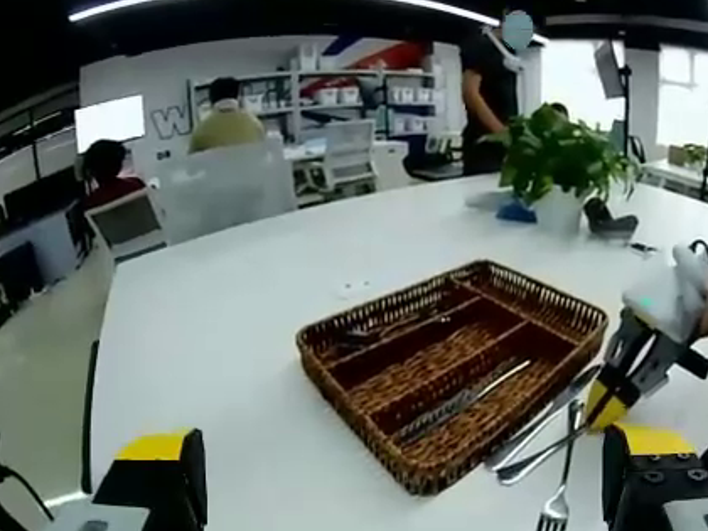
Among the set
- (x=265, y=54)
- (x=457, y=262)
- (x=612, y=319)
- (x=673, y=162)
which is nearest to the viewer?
(x=612, y=319)

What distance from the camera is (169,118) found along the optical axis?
4403 mm

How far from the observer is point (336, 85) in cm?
508.0

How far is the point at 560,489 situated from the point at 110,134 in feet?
10.72

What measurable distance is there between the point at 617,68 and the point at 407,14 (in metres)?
4.61

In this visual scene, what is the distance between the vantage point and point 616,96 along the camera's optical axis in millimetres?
1530

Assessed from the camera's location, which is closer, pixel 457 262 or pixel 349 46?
pixel 457 262

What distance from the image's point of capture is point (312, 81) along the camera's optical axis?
4957mm

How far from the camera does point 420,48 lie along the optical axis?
5267mm

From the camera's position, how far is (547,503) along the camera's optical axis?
22.4cm

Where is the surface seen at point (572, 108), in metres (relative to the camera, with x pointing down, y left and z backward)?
(-2.513, -3.313, -4.404)

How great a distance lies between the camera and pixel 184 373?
438 mm

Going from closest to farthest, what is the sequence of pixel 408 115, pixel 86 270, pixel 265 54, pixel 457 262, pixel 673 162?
pixel 457 262 → pixel 673 162 → pixel 86 270 → pixel 265 54 → pixel 408 115

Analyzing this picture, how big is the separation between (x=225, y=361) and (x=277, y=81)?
5315 mm

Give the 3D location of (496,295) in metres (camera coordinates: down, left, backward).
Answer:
(0.048, -0.230, -0.544)

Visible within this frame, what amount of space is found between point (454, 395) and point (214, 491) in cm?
27.3

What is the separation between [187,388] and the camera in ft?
1.34

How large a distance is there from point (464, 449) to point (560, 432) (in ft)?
0.42

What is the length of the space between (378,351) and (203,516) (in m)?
0.35

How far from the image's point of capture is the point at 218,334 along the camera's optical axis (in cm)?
52.4

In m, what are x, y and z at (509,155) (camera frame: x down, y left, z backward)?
(-0.282, -0.387, -0.809)

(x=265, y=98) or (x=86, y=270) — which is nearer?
(x=86, y=270)

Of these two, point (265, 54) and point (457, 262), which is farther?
point (265, 54)
